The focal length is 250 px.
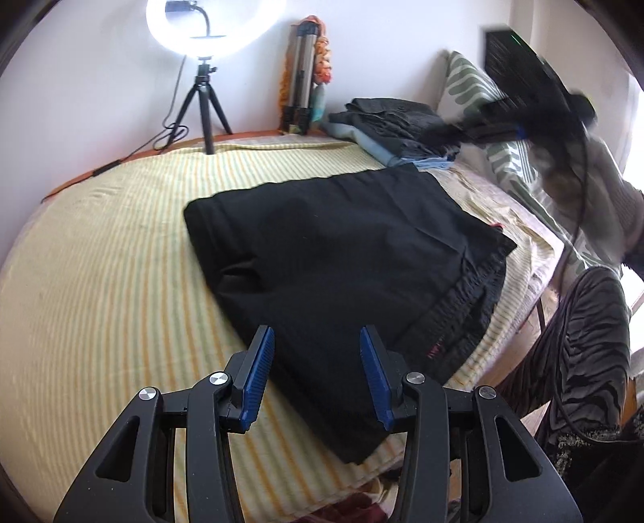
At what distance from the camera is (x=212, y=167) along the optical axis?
1.092 feet

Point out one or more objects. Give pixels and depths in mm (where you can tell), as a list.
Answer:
- tripod [205,101]: 341 mm
- green-patterned pillow [475,89]: 529 mm
- yellow striped bed sheet [101,262]
- black pants [342,250]: 195 mm

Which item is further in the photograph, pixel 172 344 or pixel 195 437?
pixel 172 344

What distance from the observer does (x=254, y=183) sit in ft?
1.01

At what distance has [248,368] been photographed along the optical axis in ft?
0.27

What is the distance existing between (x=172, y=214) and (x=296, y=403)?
0.767 feet

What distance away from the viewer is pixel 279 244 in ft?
0.61

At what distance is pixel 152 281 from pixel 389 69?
772mm

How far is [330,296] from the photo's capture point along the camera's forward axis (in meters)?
0.17

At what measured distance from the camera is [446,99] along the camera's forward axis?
2.031 feet

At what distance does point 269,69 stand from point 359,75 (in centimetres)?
25.3

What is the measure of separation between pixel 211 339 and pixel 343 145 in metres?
0.45

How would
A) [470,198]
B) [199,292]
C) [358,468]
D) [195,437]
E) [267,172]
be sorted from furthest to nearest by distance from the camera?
[470,198], [267,172], [199,292], [358,468], [195,437]

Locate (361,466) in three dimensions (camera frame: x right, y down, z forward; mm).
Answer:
(24, 112, 106)

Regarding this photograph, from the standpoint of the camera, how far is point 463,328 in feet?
0.56

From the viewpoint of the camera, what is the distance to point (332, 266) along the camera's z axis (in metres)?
0.18

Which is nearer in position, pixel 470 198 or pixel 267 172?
pixel 267 172

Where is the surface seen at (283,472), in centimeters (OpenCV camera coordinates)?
(-1.9, 10.8, 9.8)
